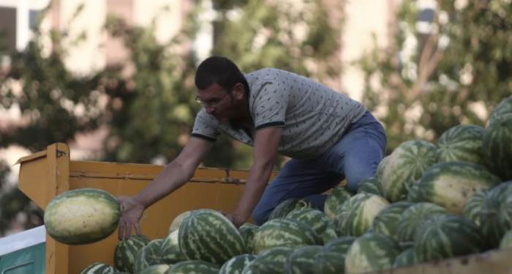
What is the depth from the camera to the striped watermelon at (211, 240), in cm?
892.8
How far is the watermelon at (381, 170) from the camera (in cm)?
906.4
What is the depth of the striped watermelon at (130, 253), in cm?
1062.2
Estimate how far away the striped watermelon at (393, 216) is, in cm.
753.4
